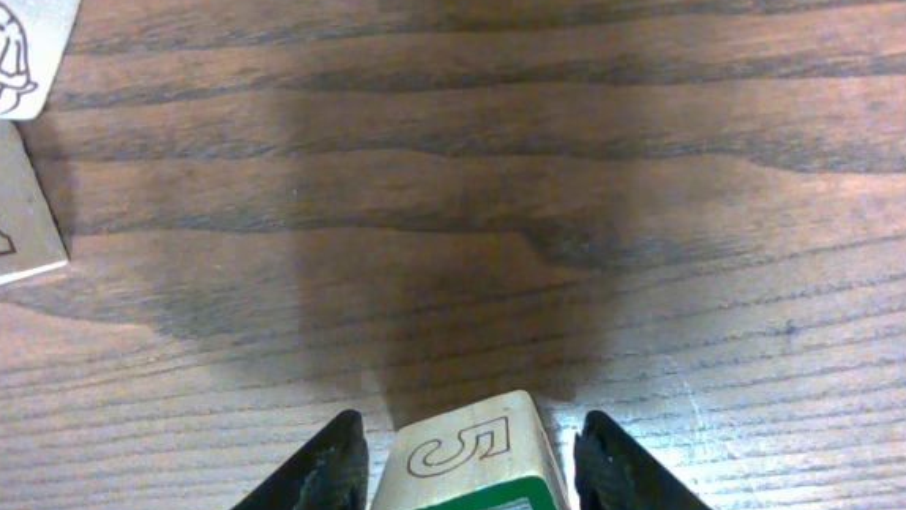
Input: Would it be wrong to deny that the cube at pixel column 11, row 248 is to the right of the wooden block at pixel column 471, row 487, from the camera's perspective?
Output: no
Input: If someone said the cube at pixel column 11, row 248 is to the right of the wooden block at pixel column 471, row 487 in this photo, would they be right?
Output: no
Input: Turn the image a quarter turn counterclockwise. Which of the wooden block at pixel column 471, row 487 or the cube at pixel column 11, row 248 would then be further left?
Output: the cube
